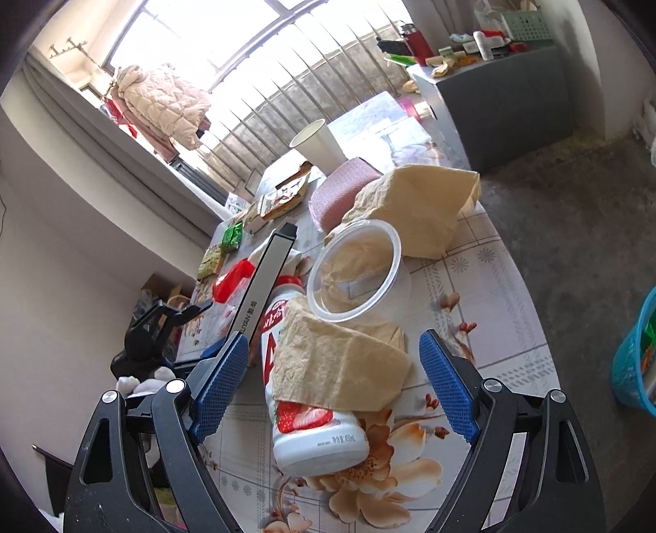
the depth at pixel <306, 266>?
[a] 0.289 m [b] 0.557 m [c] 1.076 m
[a]
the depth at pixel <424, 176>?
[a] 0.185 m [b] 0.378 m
[a]
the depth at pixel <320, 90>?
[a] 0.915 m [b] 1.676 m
[b]
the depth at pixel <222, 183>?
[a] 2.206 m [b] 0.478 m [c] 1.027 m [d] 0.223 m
[a]
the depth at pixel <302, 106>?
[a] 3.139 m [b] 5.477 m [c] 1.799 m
[c]
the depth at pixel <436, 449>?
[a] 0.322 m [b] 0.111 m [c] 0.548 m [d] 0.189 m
[b]
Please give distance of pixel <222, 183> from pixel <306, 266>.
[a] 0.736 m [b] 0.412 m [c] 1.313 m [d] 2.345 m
[d]
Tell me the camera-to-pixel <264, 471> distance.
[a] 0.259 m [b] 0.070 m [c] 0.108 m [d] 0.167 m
[d]
